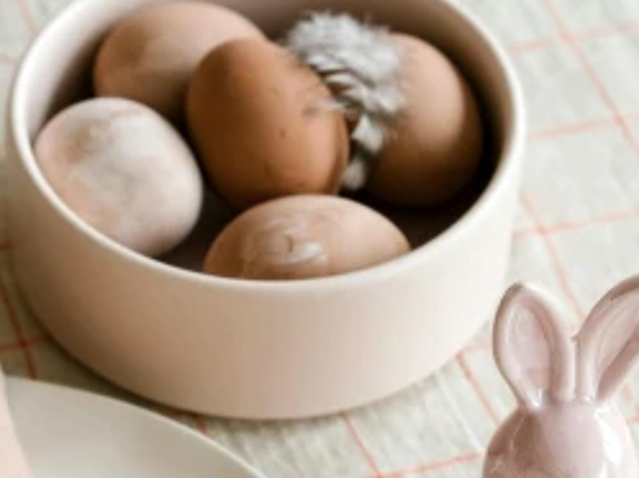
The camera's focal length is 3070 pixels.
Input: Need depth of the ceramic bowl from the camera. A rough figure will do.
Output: About 86 centimeters.
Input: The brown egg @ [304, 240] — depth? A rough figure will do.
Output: About 87 centimeters.
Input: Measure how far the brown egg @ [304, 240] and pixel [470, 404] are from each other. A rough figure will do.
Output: About 8 centimeters.
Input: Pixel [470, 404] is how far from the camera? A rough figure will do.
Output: About 91 centimeters.
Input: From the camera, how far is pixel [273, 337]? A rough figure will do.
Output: About 87 centimeters.
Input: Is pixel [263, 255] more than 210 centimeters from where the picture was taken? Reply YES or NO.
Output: NO.
